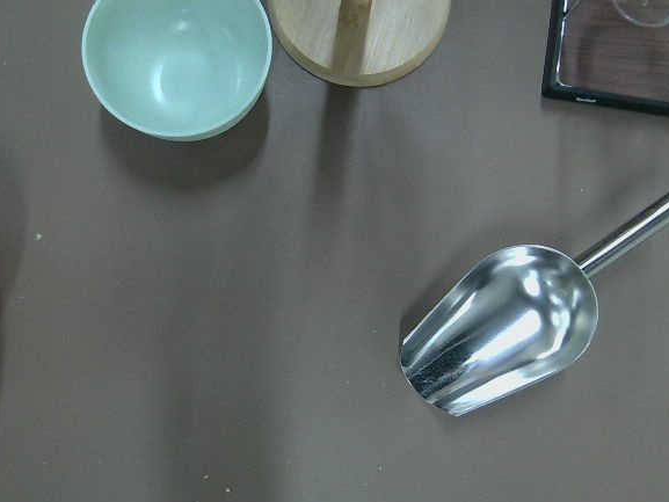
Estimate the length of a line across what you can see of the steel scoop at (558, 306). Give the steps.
Actual span ≈ 8.6 cm
Edge pixels: (529, 245), (581, 353)
Span in pixels = √((581 - 529)² + (353 - 245)²) = 120 px
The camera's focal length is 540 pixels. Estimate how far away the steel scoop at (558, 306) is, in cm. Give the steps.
Depth = focal length × actual span / span in pixels = 540 × 8.6 / 120 = 38.7 cm
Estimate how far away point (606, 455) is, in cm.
41.8
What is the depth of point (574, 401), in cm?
42.2
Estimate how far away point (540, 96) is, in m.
0.443
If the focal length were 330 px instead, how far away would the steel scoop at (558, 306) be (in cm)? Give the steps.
Depth = focal length × actual span / span in pixels = 330 × 8.6 / 120 = 23.6 cm
